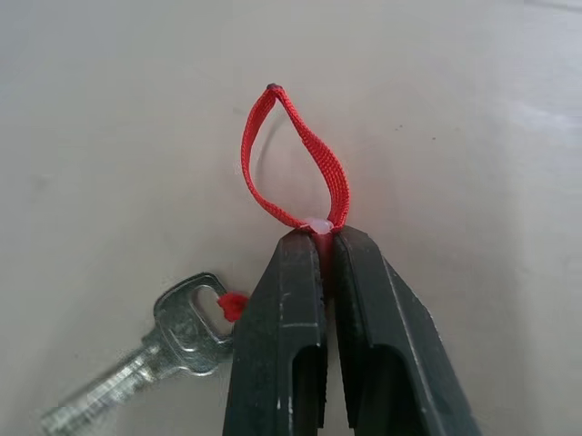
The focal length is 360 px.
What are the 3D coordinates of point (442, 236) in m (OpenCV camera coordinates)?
(0.043, 0.005, 0.104)

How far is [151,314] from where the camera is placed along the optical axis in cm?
10.2

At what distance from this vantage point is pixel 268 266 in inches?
2.96

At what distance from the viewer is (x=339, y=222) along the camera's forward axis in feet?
0.31

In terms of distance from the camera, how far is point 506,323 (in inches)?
3.60

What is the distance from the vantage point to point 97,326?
10.1cm

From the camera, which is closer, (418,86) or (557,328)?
(557,328)

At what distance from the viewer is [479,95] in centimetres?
12.6

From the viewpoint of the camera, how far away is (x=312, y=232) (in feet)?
0.29

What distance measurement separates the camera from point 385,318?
0.204 feet

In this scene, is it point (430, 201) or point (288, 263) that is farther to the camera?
point (430, 201)

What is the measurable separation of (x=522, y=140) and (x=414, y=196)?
0.04m

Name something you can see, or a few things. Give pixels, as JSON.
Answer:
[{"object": "red keychain", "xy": [296, 158]}]

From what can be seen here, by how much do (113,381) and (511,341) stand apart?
10.3 cm

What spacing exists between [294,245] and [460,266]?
0.05 m

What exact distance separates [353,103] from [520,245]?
7.0 centimetres

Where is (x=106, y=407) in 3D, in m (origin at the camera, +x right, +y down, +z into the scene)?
(-0.048, 0.049, 0.092)
